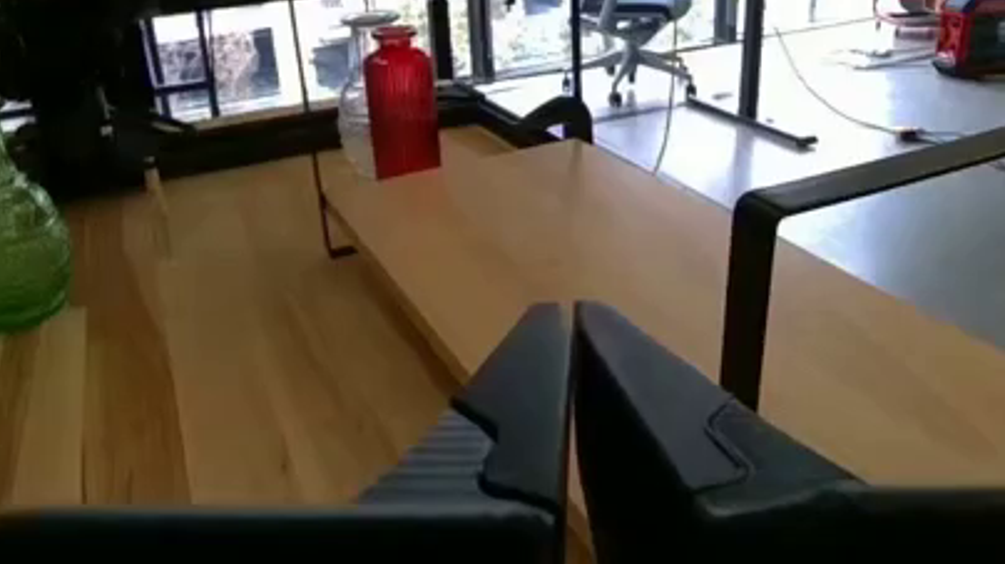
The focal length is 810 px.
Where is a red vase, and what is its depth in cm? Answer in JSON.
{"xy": [404, 110], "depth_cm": 60.6}
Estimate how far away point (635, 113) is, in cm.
378.8
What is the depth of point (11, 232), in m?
0.47
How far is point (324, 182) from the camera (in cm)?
68.8
